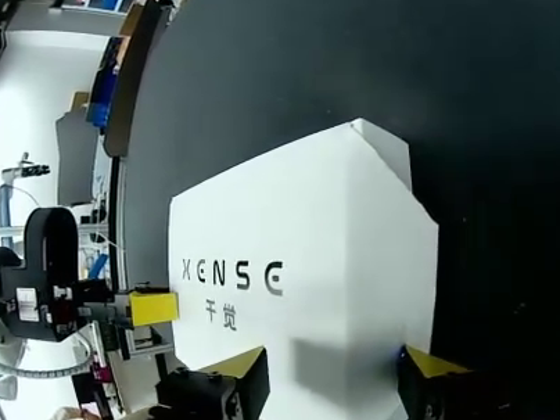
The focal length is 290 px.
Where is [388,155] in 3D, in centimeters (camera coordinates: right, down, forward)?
(4.3, -2.3, 11.2)

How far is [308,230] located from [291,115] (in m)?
0.11

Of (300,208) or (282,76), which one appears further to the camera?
(282,76)

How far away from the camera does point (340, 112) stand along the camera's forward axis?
0.16 m

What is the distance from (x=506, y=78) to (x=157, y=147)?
479mm

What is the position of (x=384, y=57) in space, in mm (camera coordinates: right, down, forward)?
(52, -85, 136)

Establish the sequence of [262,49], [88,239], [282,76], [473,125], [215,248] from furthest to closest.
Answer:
1. [88,239]
2. [262,49]
3. [282,76]
4. [215,248]
5. [473,125]

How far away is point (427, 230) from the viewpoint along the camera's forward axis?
0.10 meters

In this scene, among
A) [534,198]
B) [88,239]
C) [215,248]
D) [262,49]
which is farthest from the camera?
[88,239]

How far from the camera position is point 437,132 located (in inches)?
4.42

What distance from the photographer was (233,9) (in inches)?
11.99

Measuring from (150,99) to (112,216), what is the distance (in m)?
0.85

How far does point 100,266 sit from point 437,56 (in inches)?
60.46

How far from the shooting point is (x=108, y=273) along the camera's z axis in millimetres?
1207

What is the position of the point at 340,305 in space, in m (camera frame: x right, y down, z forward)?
(0.020, 0.032, 0.094)

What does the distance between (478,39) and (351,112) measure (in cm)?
8.0

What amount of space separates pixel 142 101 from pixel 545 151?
804 millimetres

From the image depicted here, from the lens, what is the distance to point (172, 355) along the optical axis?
274.2 cm

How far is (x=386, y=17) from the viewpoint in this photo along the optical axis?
0.448 feet

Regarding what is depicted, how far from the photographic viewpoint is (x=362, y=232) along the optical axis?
0.10 m

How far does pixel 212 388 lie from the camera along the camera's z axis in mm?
68

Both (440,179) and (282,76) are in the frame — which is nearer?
(440,179)

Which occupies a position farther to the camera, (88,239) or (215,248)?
(88,239)
